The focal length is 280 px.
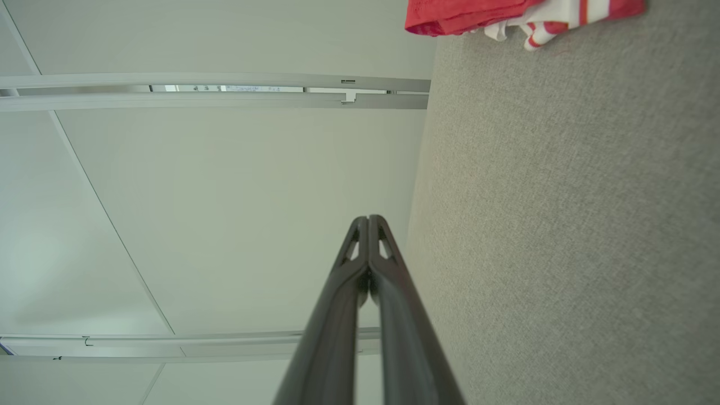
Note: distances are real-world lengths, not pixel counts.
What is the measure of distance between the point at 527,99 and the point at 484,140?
0.06m

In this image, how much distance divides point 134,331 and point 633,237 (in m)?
1.58

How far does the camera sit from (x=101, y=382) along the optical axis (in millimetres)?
1079

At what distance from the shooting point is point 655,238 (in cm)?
11.9

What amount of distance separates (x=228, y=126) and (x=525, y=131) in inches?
28.77

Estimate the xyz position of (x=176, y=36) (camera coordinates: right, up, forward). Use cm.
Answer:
(-41.6, 37.6, 62.1)

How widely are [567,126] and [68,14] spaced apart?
958 millimetres

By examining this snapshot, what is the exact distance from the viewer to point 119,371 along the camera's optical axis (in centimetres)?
114.3

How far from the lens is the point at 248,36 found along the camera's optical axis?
0.64 meters

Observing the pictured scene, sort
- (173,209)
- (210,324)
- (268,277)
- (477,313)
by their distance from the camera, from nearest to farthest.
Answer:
(477,313) < (173,209) < (268,277) < (210,324)

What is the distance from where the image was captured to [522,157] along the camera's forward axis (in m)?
0.20

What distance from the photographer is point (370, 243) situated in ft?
0.30

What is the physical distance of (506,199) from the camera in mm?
216

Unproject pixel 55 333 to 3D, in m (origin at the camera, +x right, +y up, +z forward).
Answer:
(-1.309, -0.577, 1.122)

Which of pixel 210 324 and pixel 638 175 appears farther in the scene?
pixel 210 324

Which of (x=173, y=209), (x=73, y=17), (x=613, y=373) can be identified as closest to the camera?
(x=613, y=373)

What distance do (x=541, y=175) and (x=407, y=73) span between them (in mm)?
599

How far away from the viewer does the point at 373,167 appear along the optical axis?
32.53 inches

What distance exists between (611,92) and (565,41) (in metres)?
0.05

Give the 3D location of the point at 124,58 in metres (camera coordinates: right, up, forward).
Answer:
(-0.557, 0.340, 0.638)

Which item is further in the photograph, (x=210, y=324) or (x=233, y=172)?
(x=210, y=324)

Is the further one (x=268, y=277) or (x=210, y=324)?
(x=210, y=324)

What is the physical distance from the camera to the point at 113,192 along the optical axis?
0.81 meters
